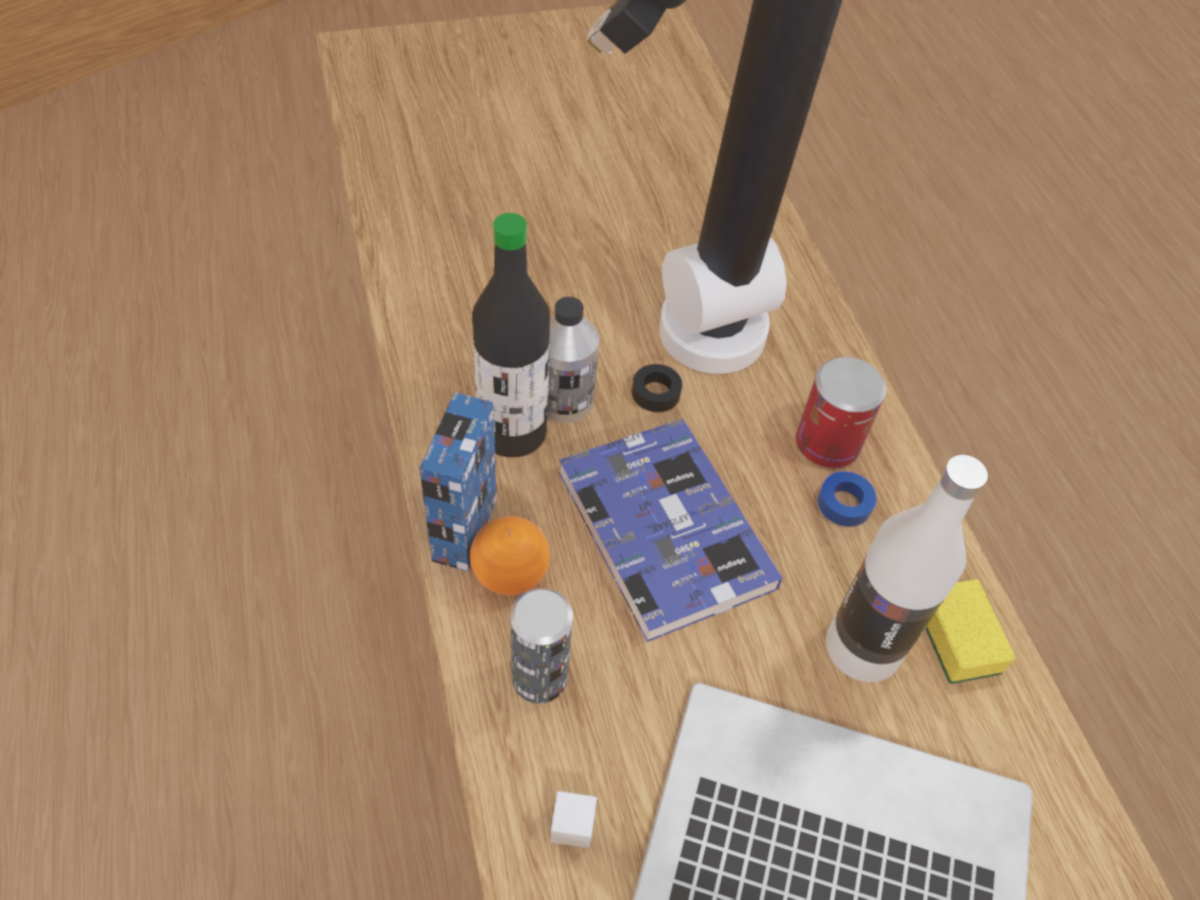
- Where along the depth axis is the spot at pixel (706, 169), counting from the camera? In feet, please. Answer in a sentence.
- The distance between the lens and the spot at pixel (706, 169) is 4.8 ft.
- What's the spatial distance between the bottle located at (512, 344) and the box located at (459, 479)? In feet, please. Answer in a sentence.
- The real-world distance between the bottle located at (512, 344) and the box located at (459, 479) is approximately 0.5 ft.
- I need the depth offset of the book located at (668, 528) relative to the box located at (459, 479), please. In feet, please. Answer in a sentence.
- The range offset of the book located at (668, 528) beyond the box located at (459, 479) is 0.5 ft.
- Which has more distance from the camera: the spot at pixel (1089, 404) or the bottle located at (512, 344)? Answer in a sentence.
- When the bottle located at (512, 344) and the spot at pixel (1089, 404) are compared by camera distance, the farther is the spot at pixel (1089, 404).
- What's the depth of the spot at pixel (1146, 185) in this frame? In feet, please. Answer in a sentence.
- The spot at pixel (1146, 185) is at a depth of 8.6 ft.
